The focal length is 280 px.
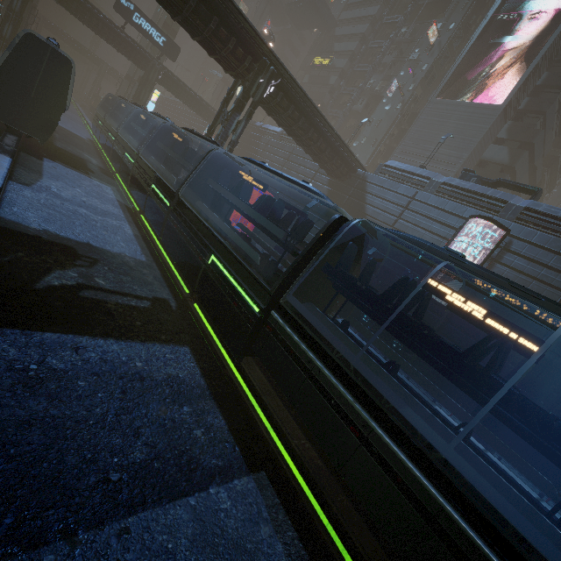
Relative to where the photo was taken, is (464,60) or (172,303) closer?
(172,303)

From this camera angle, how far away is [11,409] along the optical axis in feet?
15.3

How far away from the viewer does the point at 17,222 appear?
9570mm

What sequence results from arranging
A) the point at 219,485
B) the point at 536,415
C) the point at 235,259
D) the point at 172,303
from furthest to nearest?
the point at 172,303
the point at 235,259
the point at 219,485
the point at 536,415

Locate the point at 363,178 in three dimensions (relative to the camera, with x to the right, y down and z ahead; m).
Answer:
(8.14, -10.03, 27.56)

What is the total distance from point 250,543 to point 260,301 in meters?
4.80

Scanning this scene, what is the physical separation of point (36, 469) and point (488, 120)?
4429 centimetres

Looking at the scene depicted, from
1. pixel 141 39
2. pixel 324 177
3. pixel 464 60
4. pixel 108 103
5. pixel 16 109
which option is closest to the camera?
pixel 16 109

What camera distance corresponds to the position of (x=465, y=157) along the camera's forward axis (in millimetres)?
32594

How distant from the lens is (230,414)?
24.4 feet

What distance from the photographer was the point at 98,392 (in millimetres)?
5824

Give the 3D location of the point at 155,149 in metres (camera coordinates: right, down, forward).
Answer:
(-8.11, -8.50, 18.20)

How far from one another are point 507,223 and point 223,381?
21196 mm

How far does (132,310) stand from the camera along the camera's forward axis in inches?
352

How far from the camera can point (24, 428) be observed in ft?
14.9

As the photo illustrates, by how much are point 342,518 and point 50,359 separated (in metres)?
6.79

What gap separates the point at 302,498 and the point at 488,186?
2769cm

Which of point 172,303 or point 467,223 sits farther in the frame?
point 467,223

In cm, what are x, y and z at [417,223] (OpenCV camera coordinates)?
(1123, -470, 2295)

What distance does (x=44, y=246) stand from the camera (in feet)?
30.3

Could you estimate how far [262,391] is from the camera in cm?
784

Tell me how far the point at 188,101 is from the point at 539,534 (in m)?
53.1
